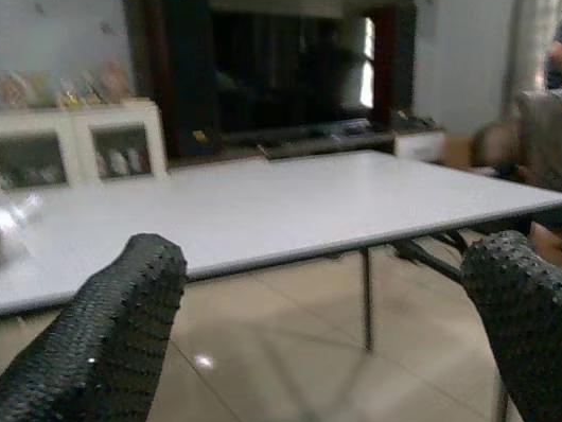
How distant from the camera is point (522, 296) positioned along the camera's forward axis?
7.7cm

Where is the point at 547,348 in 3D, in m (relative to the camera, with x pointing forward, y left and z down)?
(0.070, -0.045, 0.023)

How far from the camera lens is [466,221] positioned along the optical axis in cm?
72.1

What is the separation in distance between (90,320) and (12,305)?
0.512 meters

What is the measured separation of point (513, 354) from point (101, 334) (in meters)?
0.075

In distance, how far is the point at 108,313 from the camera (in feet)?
0.218

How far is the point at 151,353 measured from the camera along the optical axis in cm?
7.7

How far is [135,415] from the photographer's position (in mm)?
71

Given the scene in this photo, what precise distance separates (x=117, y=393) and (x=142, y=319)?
14mm

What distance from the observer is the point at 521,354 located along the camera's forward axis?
78mm

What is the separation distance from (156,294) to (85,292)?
1.5 centimetres

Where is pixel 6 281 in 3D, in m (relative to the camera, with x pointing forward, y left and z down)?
(0.560, 0.353, 0.091)

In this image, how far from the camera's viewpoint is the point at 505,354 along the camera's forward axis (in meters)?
0.084

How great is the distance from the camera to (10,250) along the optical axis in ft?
2.113

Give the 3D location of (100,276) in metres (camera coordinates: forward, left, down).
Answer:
(0.076, 0.032, 0.012)

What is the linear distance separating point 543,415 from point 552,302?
21mm

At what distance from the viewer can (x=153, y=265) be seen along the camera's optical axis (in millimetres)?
84
